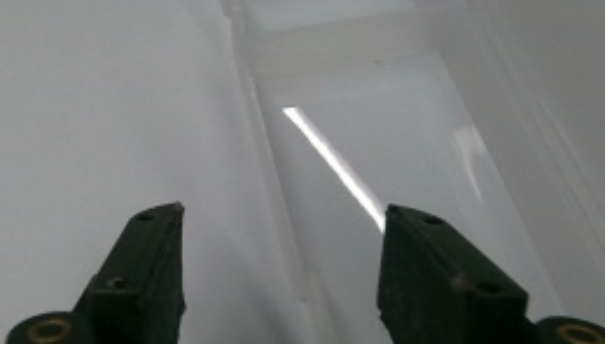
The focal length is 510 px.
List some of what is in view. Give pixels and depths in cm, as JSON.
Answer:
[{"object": "box", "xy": [370, 78], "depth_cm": 17.5}]

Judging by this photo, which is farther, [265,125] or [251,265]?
[265,125]

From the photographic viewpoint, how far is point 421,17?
0.191 metres

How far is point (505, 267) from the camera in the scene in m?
0.146

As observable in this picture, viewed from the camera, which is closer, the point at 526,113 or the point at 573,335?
the point at 573,335

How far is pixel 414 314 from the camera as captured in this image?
0.088 m

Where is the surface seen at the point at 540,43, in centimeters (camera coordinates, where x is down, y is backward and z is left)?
(-4.4, -18.9, -8.1)

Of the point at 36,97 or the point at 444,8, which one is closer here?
the point at 36,97

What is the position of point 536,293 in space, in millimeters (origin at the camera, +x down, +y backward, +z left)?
(33, -143, -62)

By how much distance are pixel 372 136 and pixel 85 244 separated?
0.302 feet

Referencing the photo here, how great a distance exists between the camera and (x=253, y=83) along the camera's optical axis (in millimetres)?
165

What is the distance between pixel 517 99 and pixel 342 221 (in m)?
0.074

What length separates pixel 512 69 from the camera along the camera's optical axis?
0.599 ft

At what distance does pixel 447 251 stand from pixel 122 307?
1.98 inches

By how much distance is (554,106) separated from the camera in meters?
0.176

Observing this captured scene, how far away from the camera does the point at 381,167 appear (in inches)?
6.21

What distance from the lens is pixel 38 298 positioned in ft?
0.412
